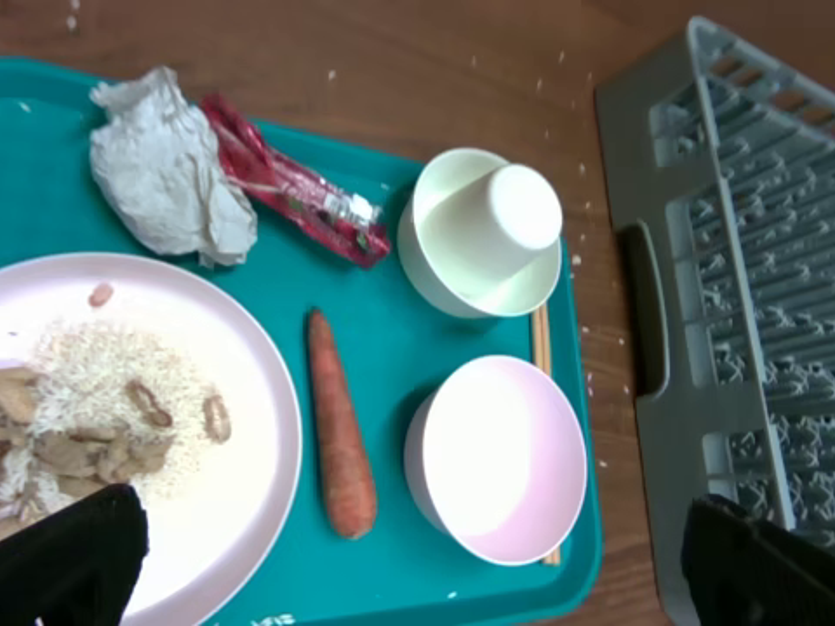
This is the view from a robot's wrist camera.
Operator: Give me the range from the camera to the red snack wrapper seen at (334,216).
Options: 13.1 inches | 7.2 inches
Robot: 13.1 inches
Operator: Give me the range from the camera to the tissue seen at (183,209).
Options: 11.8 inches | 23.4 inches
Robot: 11.8 inches
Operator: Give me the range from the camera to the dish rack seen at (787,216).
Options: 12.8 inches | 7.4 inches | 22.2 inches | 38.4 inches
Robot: 22.2 inches
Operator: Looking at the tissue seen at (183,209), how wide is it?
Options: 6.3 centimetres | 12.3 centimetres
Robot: 6.3 centimetres
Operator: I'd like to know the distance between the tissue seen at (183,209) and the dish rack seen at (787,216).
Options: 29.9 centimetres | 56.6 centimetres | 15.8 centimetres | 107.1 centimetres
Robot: 56.6 centimetres
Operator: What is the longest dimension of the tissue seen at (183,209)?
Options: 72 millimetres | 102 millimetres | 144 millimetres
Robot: 102 millimetres
